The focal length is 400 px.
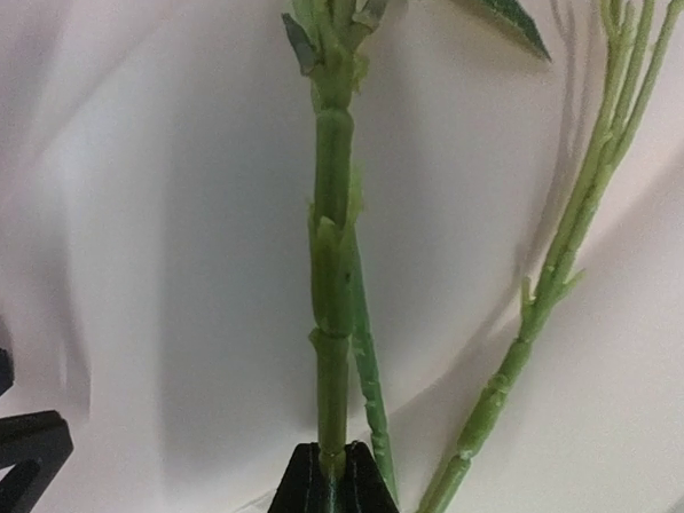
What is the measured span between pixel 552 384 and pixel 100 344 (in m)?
0.144

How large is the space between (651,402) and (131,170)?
7.61 inches

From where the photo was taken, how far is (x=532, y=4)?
0.100 m

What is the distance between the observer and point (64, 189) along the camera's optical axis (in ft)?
0.351

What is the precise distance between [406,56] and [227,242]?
0.241 feet

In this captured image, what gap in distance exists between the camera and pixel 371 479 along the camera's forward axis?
7.3 centimetres

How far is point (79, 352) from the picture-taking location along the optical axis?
0.358 feet

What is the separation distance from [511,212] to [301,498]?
89mm

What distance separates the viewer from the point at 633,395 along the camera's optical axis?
106 mm

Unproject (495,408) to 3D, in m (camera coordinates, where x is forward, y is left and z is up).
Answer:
(0.107, -0.046, -0.045)

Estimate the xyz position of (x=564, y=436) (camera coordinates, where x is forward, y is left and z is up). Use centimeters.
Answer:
(10.7, -7.4, -5.9)

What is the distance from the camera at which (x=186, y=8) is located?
0.104 m

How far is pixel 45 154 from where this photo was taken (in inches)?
4.21

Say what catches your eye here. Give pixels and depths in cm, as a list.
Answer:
- thinner stem (544, 294): 10.4 cm

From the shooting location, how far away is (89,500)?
11.2cm
